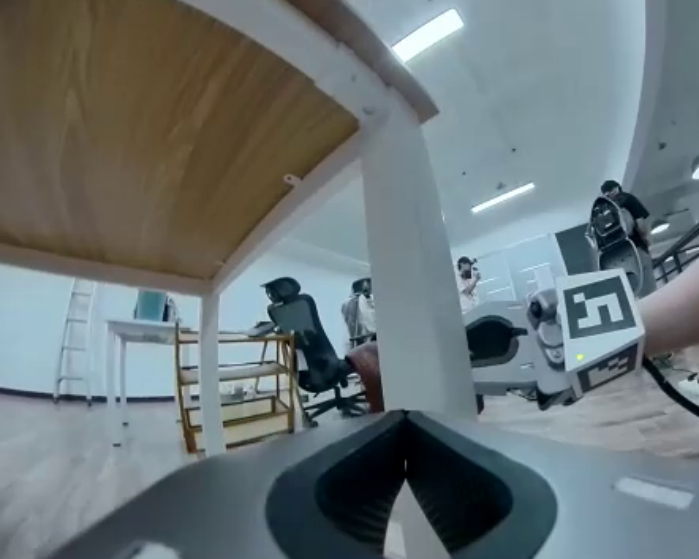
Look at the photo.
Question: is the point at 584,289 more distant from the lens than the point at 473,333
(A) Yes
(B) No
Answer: B

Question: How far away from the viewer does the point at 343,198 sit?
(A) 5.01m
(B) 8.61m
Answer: A

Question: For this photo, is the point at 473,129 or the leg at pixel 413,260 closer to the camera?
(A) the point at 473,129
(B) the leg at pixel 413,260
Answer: B

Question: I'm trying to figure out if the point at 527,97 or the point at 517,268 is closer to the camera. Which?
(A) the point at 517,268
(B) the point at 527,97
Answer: B

